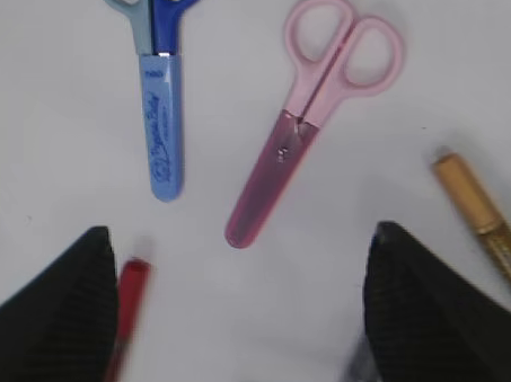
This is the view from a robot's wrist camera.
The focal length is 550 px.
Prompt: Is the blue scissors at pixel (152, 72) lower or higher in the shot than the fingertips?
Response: higher

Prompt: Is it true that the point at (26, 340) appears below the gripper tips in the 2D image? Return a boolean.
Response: true

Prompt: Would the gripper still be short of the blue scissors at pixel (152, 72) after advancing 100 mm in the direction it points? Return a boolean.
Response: true

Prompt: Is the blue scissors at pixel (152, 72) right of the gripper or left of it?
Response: left

